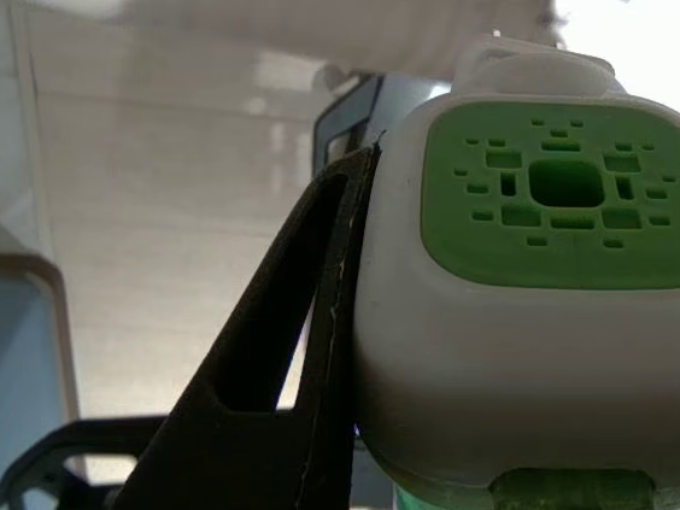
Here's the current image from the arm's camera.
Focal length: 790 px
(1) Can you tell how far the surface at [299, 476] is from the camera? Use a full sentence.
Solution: The distance from the camera to the surface at [299, 476] is 7.2 cm.
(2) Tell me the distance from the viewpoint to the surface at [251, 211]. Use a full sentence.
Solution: From the lens, the surface at [251, 211] is about 124.2 cm away.
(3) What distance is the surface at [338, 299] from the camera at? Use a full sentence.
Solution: Looking through the camera, the surface at [338, 299] is about 9.1 cm away.
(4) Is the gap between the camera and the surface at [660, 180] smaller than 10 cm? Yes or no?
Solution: yes
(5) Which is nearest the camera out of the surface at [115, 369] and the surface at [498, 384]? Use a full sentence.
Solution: Comparing the surface at [115, 369] with the surface at [498, 384], the nearer to the camera is the surface at [498, 384].
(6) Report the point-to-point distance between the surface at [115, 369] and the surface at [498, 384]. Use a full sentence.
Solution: The surface at [115, 369] and the surface at [498, 384] sit about 145.2 cm from each other.
